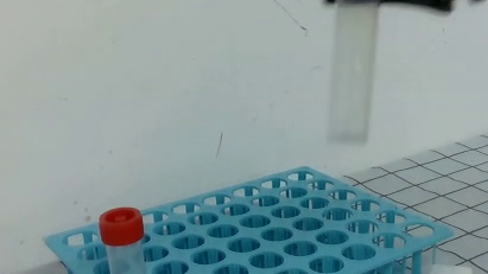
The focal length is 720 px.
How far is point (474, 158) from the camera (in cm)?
100.1
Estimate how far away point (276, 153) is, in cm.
81.4
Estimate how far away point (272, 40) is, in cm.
76.1
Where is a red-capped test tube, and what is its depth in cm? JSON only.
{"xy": [121, 225], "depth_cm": 49.1}
